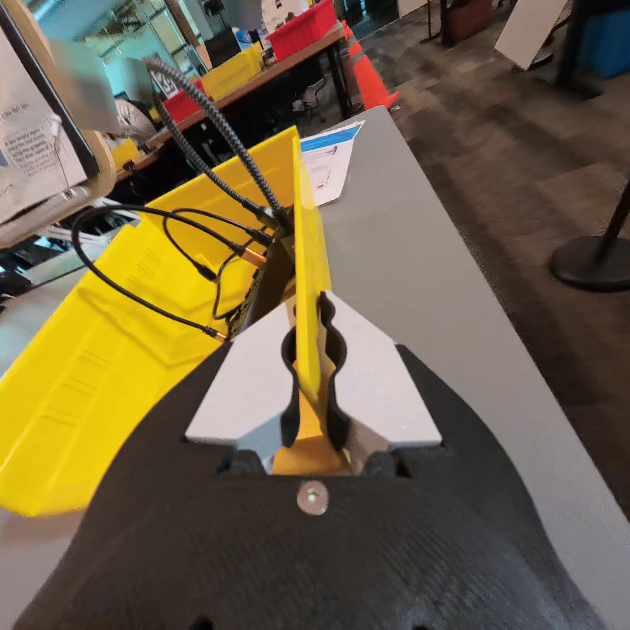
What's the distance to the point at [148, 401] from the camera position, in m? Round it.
Looks like 0.23 m.
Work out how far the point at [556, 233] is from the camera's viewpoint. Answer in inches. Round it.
Close to 40 in.
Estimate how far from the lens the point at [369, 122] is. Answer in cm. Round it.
I'd say 49 cm.
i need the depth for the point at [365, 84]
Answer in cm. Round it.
Around 237 cm.
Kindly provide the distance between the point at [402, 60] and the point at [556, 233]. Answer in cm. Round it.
Somewhere around 380 cm.
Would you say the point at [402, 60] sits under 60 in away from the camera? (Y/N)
N
